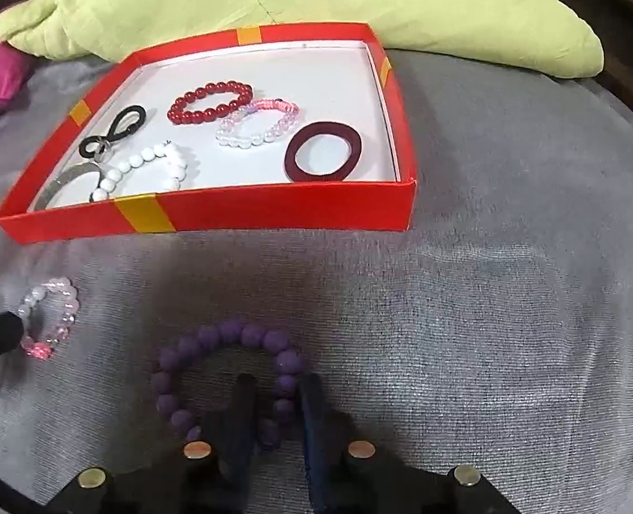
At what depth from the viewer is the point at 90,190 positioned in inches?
7.88

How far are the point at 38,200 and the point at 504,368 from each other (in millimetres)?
310

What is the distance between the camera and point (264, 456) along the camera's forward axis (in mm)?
108

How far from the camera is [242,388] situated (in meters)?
0.10

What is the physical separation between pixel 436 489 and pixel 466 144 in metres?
0.21

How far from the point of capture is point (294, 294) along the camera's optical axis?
146mm

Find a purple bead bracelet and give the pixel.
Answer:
(226, 378)

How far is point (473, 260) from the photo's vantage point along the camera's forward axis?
0.15 metres

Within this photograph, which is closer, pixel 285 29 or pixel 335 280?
pixel 335 280

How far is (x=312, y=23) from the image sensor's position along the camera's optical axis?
0.981ft

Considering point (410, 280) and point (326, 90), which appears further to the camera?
point (326, 90)

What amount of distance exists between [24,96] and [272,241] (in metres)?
0.61

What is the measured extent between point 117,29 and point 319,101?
0.32 metres

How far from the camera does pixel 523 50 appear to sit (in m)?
0.29

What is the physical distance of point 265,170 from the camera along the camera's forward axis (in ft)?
0.62

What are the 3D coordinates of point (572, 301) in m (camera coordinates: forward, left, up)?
(0.140, -0.131, -0.018)

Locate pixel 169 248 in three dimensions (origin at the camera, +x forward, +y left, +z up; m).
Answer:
(0.166, 0.075, 0.006)

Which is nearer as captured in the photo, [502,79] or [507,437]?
[507,437]
